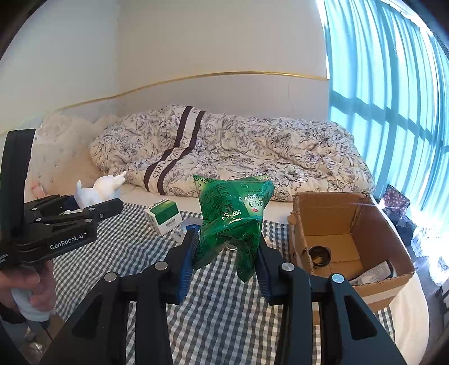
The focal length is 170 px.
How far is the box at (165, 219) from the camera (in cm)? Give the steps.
Physical span ~ 9.7 cm
Endpoints: (157, 202), (171, 230)
Span in pixels = sqrt((171 - 157)**2 + (230 - 202)**2) = 31 px
Depth = focal length * physical span / span in pixels = 170 * 9.7 / 31 = 53.2 cm
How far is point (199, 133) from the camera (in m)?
1.00
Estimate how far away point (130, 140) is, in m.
0.90
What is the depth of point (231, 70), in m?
1.09
